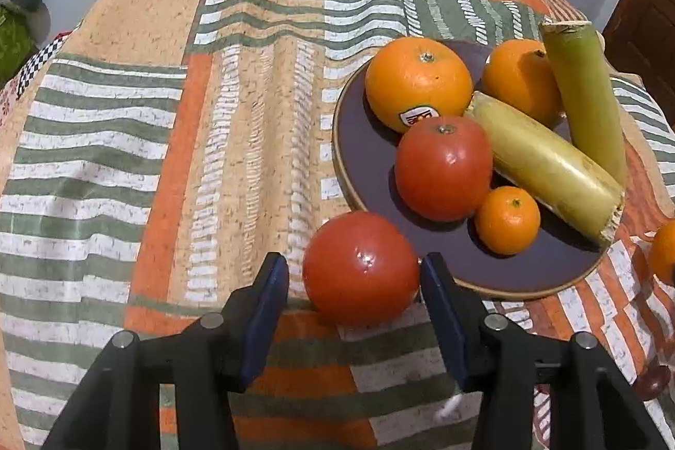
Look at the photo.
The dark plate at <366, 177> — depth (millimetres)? 159 mm
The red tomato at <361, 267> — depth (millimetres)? 107 mm
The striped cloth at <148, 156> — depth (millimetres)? 172 mm
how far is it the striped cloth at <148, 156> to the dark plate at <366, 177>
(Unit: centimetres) 13.9 cm
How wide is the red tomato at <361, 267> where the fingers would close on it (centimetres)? 4.3 cm
